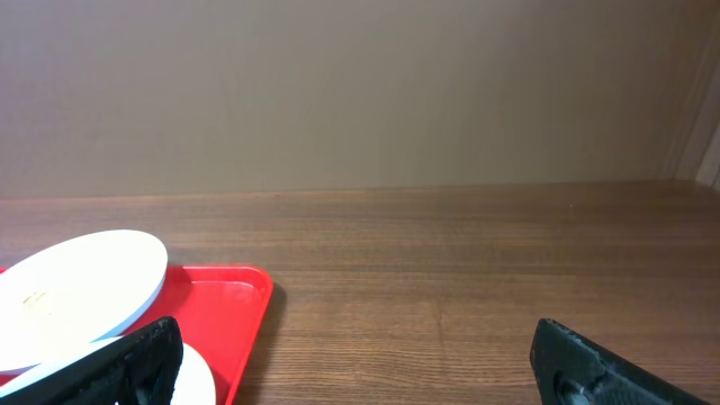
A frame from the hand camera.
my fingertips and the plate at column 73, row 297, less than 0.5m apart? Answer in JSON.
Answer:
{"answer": true}
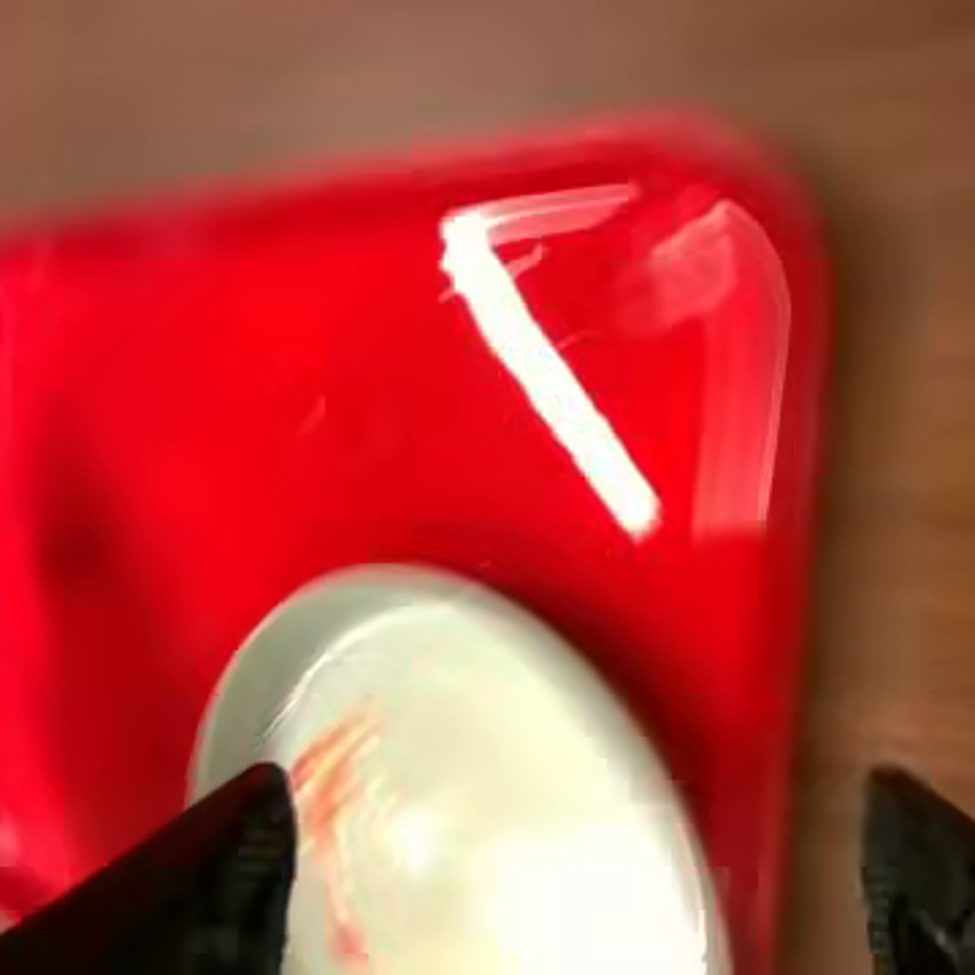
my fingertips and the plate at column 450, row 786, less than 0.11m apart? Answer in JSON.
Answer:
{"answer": false}
